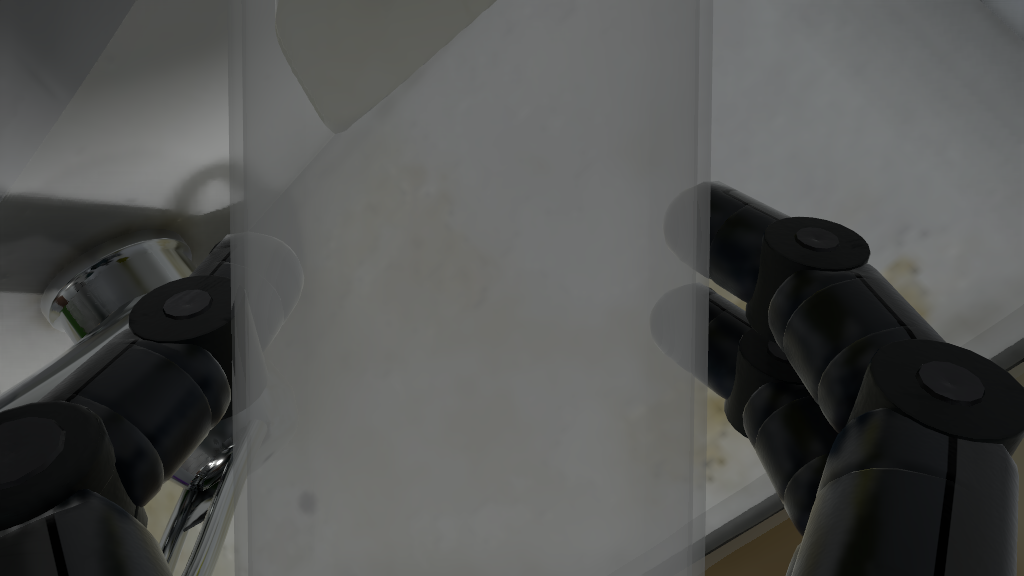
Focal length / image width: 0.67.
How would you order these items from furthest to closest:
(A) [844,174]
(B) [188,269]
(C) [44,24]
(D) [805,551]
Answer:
(B) [188,269] > (A) [844,174] > (C) [44,24] > (D) [805,551]

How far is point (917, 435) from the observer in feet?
0.215

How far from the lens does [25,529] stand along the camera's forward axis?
0.217 ft

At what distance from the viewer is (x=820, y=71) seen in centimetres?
23.5

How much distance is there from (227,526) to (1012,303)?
0.816ft

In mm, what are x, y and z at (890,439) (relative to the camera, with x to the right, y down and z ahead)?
(35, 14, 66)

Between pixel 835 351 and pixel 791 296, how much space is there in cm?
1.1

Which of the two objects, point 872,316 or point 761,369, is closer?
point 872,316

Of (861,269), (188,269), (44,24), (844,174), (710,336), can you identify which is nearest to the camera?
(861,269)

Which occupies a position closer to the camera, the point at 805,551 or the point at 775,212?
the point at 805,551

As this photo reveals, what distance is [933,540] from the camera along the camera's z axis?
0.182 feet

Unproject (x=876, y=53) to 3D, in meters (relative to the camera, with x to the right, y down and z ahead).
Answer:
(0.119, -0.077, 0.230)

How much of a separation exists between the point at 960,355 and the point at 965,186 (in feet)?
0.603

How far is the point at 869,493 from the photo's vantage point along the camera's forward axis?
0.199ft

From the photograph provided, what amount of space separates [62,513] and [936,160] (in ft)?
0.816

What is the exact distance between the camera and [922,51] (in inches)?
8.88

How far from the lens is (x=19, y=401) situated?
0.586ft

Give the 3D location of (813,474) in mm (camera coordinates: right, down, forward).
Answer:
(38, 24, 89)

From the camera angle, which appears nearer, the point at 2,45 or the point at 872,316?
the point at 872,316

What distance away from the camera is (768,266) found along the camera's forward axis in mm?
94

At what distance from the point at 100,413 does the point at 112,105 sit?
0.145 m

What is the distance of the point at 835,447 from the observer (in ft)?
0.233
